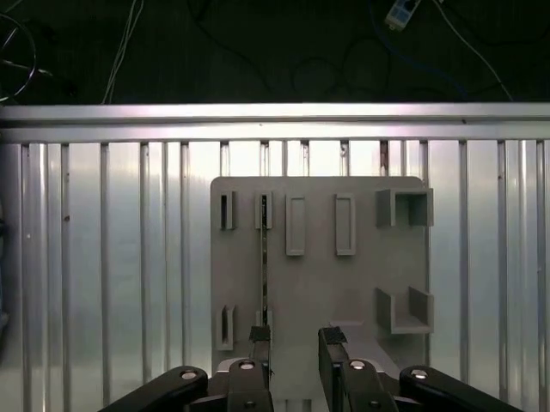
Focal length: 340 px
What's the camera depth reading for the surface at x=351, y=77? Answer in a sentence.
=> The distance between the lens and the surface at x=351, y=77 is 1.155 m.
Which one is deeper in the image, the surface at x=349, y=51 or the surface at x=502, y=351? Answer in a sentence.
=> Between the surface at x=502, y=351 and the surface at x=349, y=51, the greater distance from the camera belongs to the surface at x=349, y=51.
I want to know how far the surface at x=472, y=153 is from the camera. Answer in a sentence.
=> From the lens, the surface at x=472, y=153 is about 0.338 m away.
